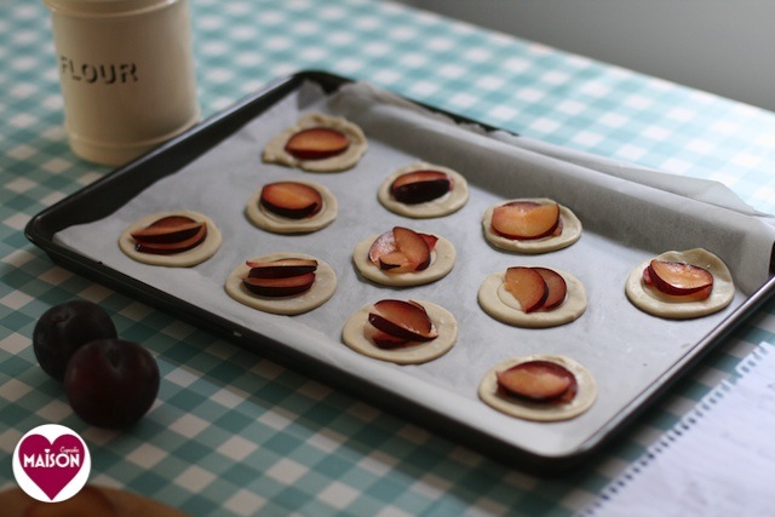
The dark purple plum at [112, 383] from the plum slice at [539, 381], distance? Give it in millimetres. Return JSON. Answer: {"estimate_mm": 244}
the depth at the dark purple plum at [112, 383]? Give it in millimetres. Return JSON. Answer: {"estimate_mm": 908}
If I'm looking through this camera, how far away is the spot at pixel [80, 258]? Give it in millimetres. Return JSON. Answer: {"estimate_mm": 1062}
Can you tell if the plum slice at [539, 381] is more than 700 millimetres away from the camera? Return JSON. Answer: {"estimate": true}
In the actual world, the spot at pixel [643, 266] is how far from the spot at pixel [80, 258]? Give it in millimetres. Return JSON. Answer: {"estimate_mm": 368}
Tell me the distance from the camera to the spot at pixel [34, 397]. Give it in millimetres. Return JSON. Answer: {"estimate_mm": 963}
